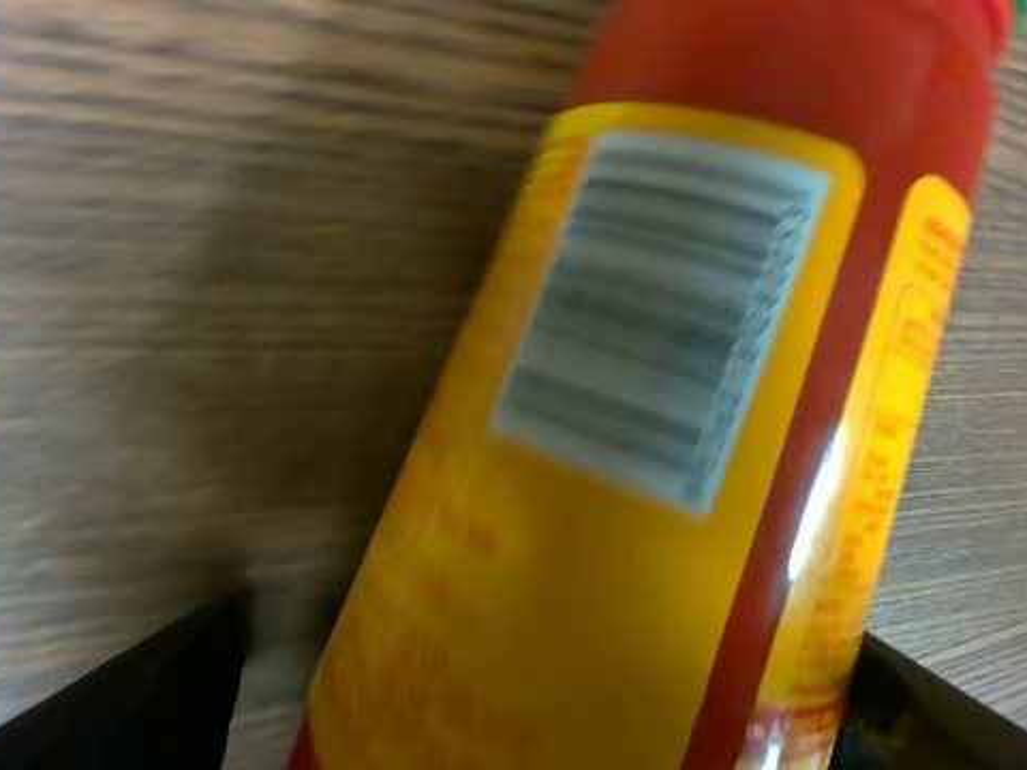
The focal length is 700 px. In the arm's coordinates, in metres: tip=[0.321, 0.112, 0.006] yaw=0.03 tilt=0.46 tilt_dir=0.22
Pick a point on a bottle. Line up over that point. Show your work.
Bottle: pixel (602, 619)
Spot straight below the gripper: (460, 563)
Error right in the picture ~ -0.003 m
Error up in the picture ~ 0.022 m (as if seen from straight overhead; perspective puts the point's pixel below the landing spot)
Picture right, in the arm's axes = (cos(yaw), sin(yaw)) = (cos(0.03), sin(0.03)) = (1.000, 0.030)
Picture up, in the arm's axes = (-sin(yaw), cos(yaw)) = (-0.030, 1.000)
Move = error right * picture right + error up * picture up = -0.003 * (1.000, 0.030) + 0.022 * (-0.030, 1.000) = (-0.004, 0.022) m
New position = tip + move = (0.321, 0.112) + (-0.004, 0.022) = (0.317, 0.134) m
Length of the move = sqrt((-0.004)**2 + 0.022**2) = 0.022 m
Already lined up (within 0.02 m)? 0.022 >= 0.02, so no
